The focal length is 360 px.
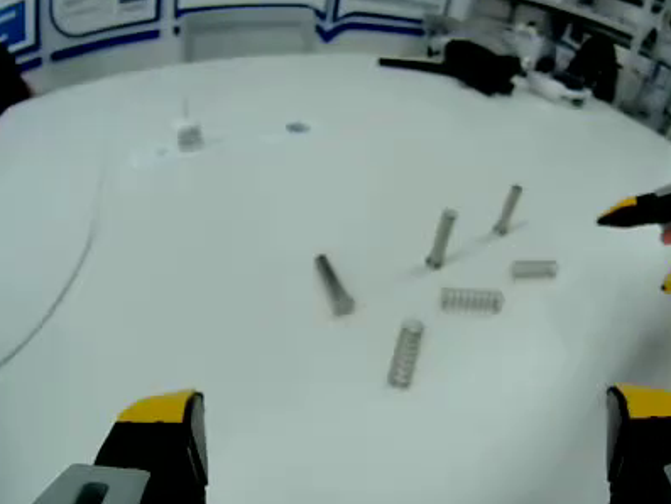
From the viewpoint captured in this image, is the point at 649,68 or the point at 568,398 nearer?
the point at 568,398

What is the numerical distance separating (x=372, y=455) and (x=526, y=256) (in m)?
0.260

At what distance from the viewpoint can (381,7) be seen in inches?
79.42

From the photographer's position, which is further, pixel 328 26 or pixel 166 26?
pixel 328 26

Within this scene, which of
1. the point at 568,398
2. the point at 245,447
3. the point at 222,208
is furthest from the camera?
the point at 222,208

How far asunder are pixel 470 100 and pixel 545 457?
31.83 inches

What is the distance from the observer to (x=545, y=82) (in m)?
0.930

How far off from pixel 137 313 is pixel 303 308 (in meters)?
0.135

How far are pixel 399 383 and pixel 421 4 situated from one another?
2713mm

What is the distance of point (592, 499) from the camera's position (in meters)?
0.147

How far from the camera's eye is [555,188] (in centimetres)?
46.3

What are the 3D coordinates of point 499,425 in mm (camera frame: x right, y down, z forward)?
(103, 118, 201)

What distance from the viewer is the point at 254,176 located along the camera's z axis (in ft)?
1.341

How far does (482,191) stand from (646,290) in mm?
248

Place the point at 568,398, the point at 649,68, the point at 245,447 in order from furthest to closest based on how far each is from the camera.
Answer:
the point at 649,68, the point at 568,398, the point at 245,447

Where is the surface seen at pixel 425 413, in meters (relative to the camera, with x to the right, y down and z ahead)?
(0.054, 0.105, 0.210)

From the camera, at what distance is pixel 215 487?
16.5 centimetres

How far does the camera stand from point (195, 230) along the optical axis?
1.077ft

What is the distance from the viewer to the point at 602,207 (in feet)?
1.438

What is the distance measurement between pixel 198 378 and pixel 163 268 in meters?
0.114

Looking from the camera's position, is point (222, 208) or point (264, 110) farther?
point (264, 110)

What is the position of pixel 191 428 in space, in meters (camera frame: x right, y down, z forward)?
(-0.040, 0.047, 0.083)

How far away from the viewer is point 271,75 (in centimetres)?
76.0
